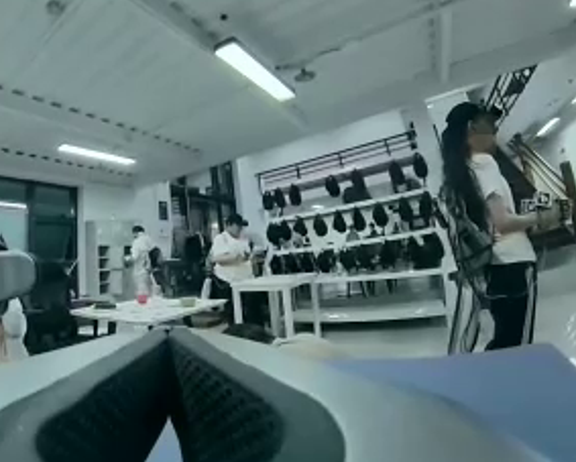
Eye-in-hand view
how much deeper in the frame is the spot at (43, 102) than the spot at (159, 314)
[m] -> 0.88
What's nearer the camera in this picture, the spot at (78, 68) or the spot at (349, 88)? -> spot at (78, 68)
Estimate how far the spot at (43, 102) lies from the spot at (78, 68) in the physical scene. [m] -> 0.80
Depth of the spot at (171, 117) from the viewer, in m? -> 3.61
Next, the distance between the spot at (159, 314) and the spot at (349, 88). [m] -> 3.59
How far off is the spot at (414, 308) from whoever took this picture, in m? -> 3.72
